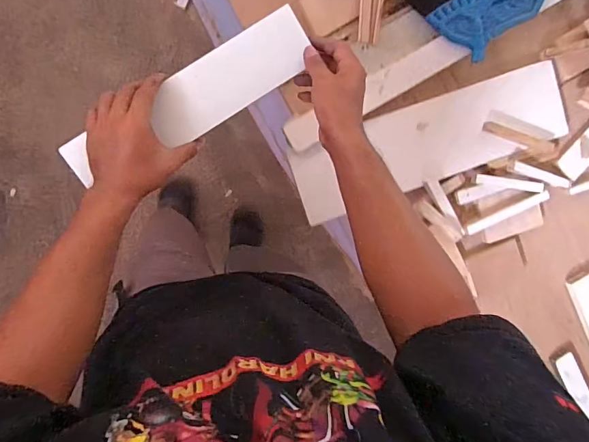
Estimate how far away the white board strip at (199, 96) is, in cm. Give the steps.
Edge pixels: (76, 176), (304, 31)
Physical span ≈ 33.9 cm
Apparent span = √((304 − 76)² + (176 − 31)²) = 270 px
Focal length ≈ 410 px
Distance from the camera = focal length × physical span ÷ apparent span = 410 × 33.9 ÷ 270 = 51.5 cm
